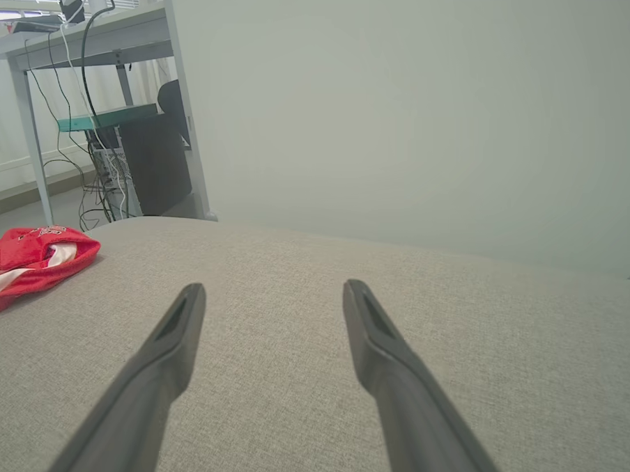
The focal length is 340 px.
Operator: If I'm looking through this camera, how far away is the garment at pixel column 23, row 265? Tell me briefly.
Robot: 37.3 centimeters or so.
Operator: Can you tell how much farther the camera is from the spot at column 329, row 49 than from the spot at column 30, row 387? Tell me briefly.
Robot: The spot at column 329, row 49 is farther by 44.6 centimeters.
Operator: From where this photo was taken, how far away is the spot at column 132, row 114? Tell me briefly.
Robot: Its depth is about 149.3 centimeters.
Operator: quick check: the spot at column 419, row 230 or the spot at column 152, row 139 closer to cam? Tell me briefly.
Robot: It's the spot at column 419, row 230.
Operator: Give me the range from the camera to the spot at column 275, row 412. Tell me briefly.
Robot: I'd say 22.1 centimeters.
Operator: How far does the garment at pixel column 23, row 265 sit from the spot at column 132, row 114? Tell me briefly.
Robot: Best guess: 134.3 centimeters.
